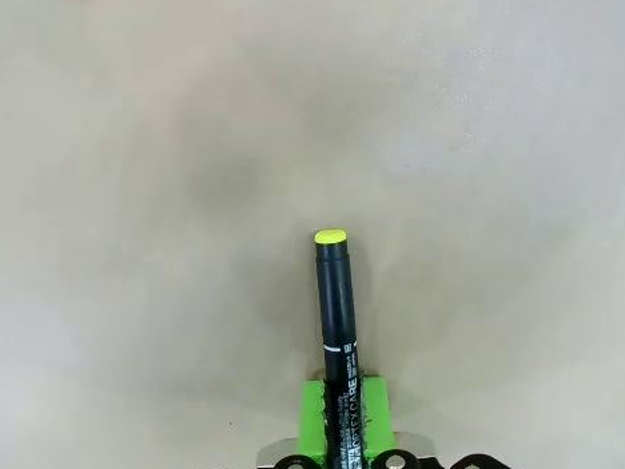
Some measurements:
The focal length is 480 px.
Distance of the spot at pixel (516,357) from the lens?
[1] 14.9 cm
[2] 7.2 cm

[1]

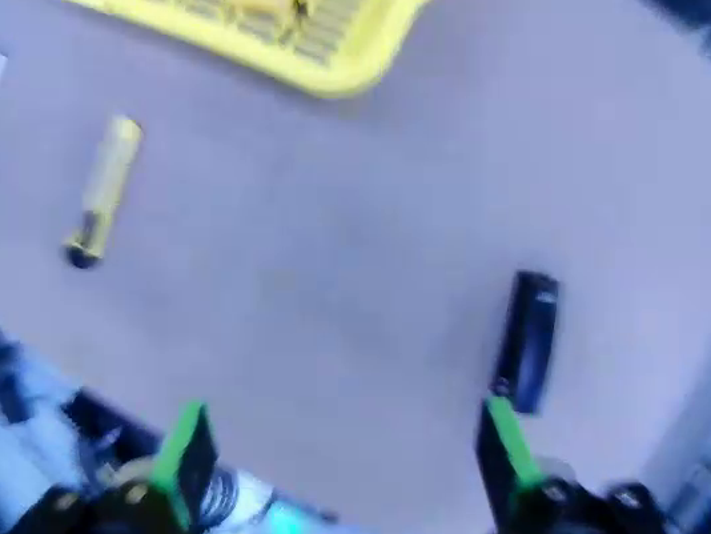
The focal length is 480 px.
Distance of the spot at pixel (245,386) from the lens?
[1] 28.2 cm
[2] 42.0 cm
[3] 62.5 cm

[2]

